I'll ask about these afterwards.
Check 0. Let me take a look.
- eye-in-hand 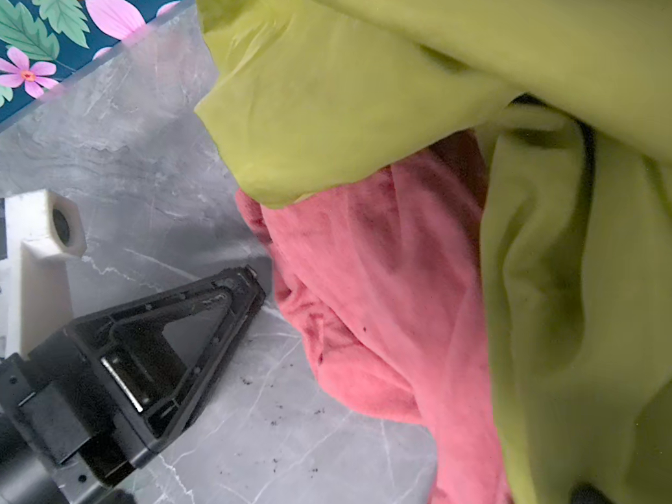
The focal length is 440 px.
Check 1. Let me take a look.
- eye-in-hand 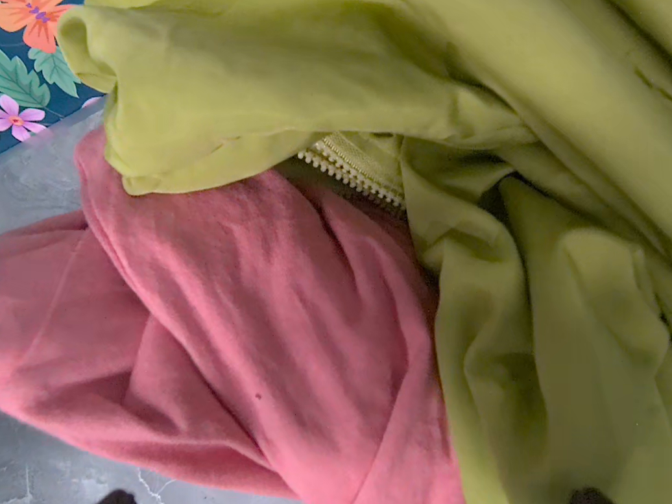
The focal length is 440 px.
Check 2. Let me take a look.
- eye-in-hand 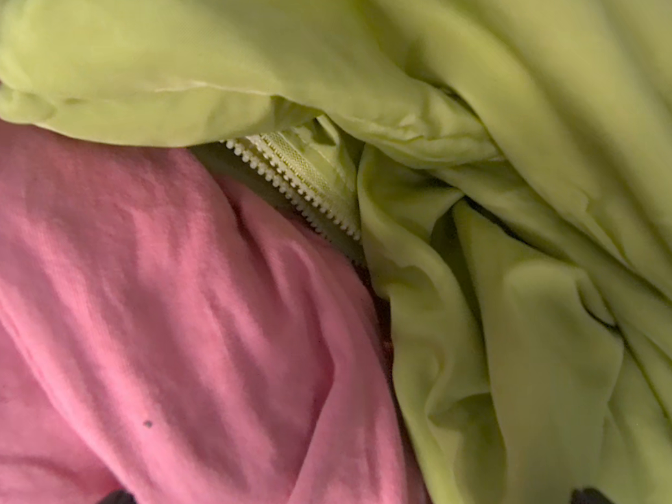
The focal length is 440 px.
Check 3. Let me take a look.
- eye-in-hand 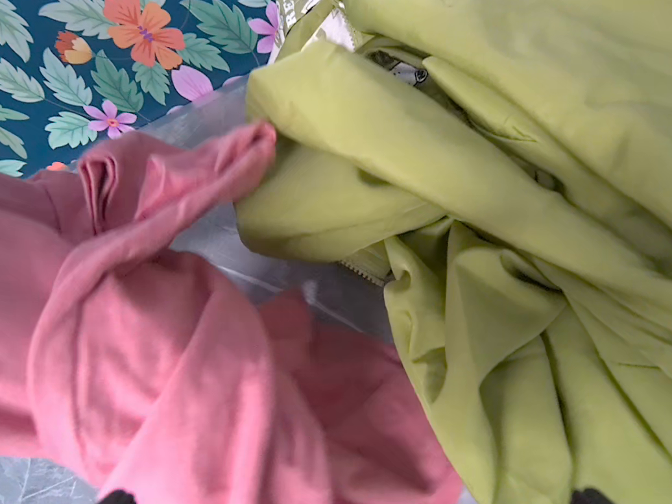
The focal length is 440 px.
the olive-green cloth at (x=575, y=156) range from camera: 7.2 in
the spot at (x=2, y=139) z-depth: 22.6 in
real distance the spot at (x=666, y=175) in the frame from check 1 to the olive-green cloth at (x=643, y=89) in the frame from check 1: 0.8 in
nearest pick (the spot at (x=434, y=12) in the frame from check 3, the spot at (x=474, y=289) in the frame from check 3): the spot at (x=474, y=289) in the frame from check 3
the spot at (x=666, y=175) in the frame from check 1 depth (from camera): 4.1 in
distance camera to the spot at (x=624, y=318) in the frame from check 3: 6.7 in
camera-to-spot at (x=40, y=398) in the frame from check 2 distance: 5.1 in
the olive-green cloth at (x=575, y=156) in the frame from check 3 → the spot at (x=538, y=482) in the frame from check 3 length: 5.1 in
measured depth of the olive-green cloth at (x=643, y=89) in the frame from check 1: 4.2 in
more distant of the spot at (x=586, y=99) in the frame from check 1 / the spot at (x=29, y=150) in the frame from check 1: the spot at (x=29, y=150) in the frame from check 1
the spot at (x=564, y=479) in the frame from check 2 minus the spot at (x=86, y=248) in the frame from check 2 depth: -0.9 in
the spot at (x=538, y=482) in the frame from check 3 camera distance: 6.9 in
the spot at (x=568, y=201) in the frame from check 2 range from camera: 4.9 in
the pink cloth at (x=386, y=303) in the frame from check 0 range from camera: 6.8 in
